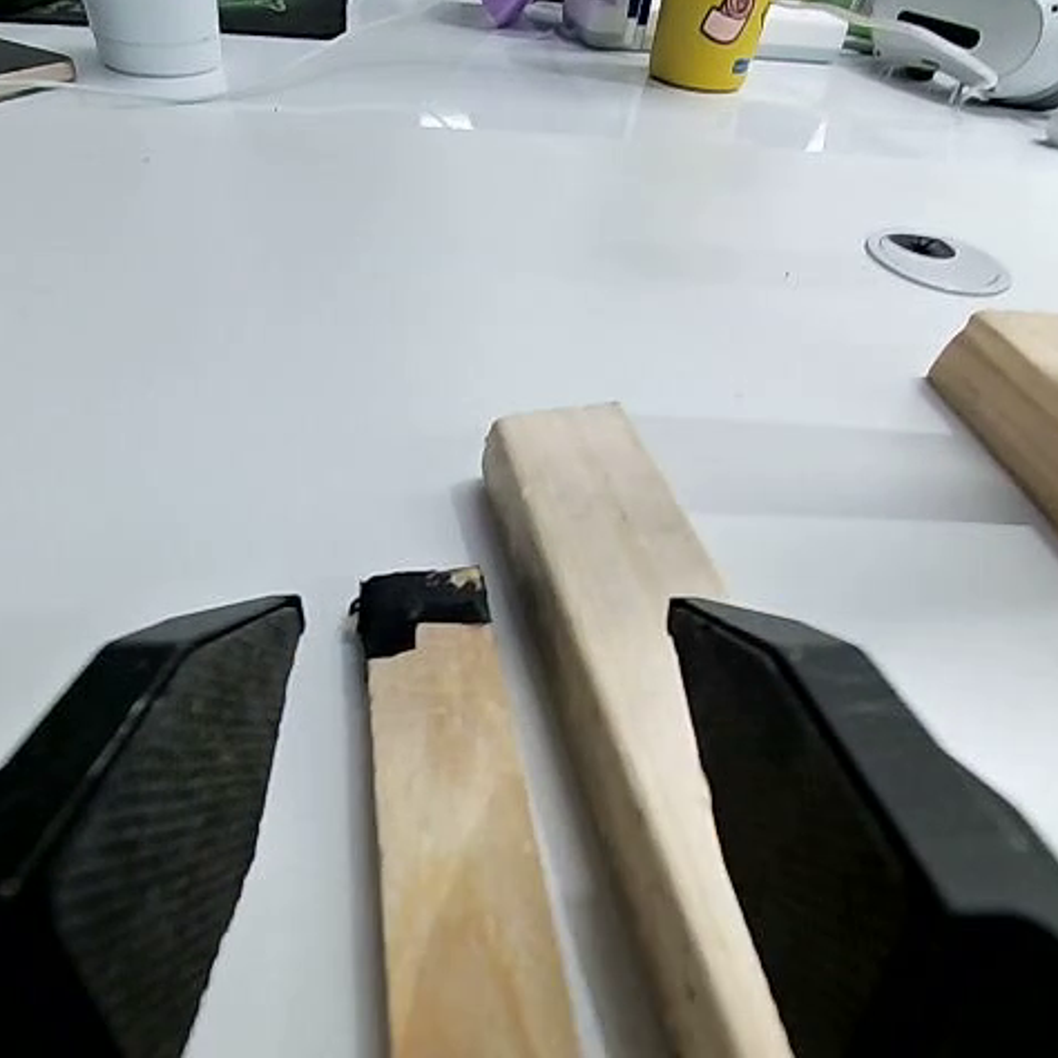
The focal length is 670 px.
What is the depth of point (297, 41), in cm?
45.6
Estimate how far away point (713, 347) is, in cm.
22.9
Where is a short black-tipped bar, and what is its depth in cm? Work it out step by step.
Position in the image: (438, 835)
Edges: (373, 823), (531, 810)
Span in pixels = sqrt((531 - 373)^2 + (823 - 810)^2) = 159 px
Actual span ≈ 2.5 cm
Distance from the camera = focal length * actual span / span in pixels = 670 * 2.5 / 159 = 10.5 cm
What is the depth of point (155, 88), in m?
0.364
